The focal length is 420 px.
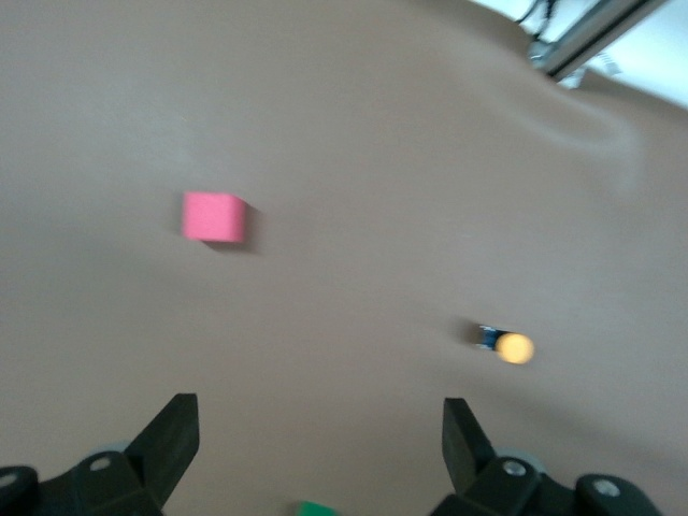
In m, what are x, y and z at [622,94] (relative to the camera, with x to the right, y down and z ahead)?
(0.396, -0.242, 0.594)

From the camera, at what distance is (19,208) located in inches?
22.81

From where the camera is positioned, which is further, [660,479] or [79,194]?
[660,479]

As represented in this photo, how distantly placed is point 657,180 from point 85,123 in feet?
2.698

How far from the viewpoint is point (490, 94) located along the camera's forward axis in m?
0.589

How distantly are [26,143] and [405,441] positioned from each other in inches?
26.95

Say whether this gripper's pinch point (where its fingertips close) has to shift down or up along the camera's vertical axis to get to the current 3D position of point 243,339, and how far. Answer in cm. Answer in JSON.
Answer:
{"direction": "down", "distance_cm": 4.7}

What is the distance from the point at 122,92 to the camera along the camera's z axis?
0.578 meters

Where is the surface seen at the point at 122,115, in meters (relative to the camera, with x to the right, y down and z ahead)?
(-0.316, -0.206, 0.579)

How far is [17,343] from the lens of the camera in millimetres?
585

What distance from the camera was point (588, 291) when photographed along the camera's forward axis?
23.92 inches

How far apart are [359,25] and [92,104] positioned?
39.0 centimetres

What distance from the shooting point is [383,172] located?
592mm

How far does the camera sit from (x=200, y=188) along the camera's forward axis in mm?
586

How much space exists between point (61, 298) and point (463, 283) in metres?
0.574

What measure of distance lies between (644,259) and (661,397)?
208 millimetres

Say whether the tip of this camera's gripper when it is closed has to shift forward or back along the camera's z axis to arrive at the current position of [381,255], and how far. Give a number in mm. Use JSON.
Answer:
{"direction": "forward", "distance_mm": 432}

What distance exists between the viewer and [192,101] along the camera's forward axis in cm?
58.1

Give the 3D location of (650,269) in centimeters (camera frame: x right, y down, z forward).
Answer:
(44.7, 1.0, 60.8)

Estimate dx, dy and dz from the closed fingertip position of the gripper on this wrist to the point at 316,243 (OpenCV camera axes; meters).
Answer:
(-0.033, -0.089, 0.429)

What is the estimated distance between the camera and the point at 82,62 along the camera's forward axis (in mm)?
575

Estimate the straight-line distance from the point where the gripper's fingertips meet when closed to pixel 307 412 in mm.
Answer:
466

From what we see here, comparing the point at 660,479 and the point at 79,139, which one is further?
the point at 660,479

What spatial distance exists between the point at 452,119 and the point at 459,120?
0.011 m
